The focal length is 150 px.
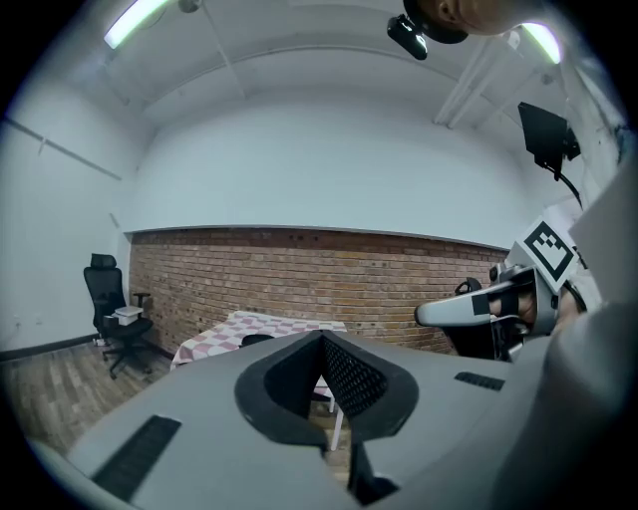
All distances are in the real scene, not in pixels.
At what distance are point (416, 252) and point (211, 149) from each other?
2.090 m

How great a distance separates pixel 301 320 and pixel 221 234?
0.976 metres

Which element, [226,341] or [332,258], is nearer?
[226,341]

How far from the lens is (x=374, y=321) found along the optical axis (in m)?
1.065

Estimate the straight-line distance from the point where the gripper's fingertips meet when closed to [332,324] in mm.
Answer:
998

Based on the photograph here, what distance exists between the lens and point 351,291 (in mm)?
1093

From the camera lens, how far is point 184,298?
3.690ft

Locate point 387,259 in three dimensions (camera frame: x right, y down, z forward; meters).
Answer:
(0.522, 0.024, 1.106)

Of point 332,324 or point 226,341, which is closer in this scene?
point 226,341

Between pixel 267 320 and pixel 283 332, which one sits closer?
pixel 283 332

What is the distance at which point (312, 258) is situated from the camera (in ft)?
3.684

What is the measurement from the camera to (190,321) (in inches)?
43.48

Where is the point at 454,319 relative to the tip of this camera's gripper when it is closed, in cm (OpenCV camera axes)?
(13.0, 1.1, 0.8)

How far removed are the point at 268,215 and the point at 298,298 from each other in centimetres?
64.3

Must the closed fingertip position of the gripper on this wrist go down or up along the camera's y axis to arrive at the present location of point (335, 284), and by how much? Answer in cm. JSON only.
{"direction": "down", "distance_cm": 15.5}

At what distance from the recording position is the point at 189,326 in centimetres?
110.1

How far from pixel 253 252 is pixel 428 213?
4.575ft

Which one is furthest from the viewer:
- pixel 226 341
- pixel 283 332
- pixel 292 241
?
pixel 292 241

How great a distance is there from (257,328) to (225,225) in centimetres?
78.4

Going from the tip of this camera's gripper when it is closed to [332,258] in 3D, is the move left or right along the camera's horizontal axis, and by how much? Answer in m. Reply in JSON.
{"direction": "right", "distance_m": 0.087}

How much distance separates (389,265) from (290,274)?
29.88 inches

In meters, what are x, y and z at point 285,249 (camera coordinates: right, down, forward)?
(-0.260, -0.053, 1.134)

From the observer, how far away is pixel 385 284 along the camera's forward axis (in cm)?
109.0

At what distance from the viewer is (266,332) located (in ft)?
2.618

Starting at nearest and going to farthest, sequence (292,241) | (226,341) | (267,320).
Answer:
1. (226,341)
2. (267,320)
3. (292,241)

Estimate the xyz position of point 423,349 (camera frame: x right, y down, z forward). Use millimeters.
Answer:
(885, 796, 1021)

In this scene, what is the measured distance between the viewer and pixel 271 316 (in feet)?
3.561
